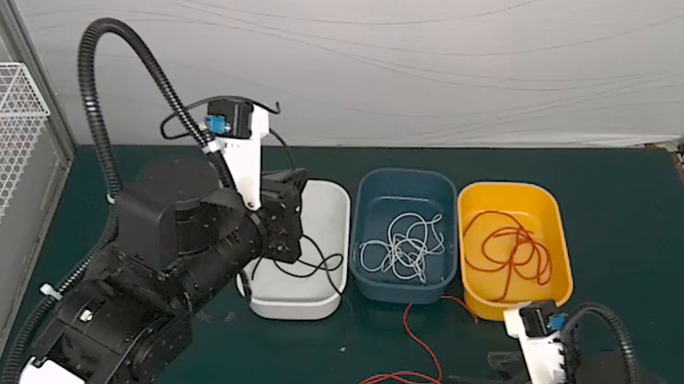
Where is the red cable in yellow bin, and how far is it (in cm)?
(494, 239), 110.0 cm
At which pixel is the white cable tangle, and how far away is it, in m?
(410, 236), 1.067 m
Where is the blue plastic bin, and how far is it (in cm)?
(403, 237), 106.2 cm
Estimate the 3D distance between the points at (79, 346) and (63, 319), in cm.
2.3
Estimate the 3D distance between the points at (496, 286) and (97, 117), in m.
0.755
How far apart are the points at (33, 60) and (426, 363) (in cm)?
80.5
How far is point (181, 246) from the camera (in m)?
0.451
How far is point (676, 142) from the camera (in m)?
1.278
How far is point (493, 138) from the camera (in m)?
1.235
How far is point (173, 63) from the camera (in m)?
1.120
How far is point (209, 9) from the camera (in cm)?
103.7
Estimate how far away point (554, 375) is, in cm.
65.4
